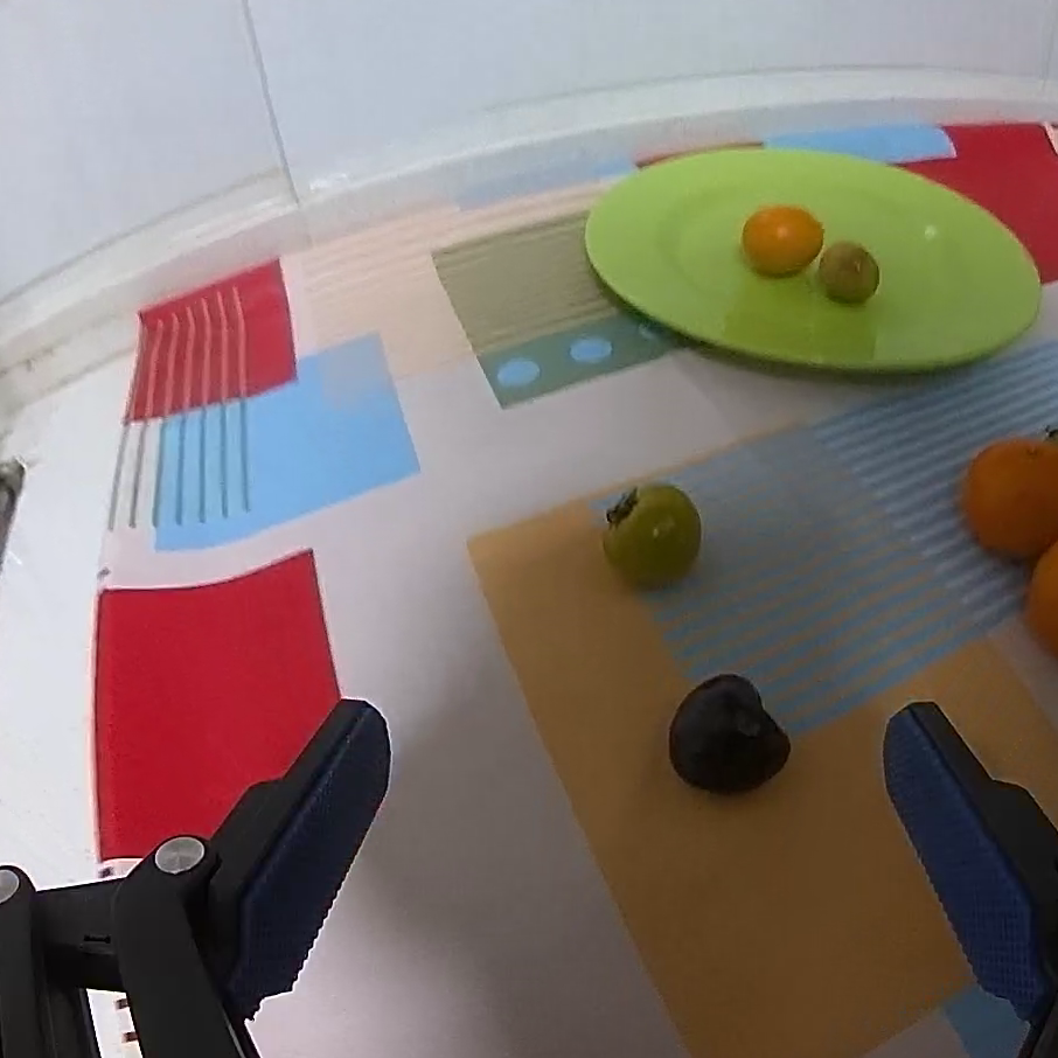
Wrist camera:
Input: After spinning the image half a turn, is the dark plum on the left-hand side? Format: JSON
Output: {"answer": "yes"}
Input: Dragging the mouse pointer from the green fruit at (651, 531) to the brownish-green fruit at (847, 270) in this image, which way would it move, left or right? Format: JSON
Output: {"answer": "right"}
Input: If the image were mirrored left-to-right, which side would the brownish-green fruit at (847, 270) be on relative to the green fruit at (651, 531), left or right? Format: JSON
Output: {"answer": "left"}
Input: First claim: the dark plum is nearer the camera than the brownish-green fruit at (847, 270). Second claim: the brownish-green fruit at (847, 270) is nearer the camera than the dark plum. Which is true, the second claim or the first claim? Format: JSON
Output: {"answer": "the first claim"}
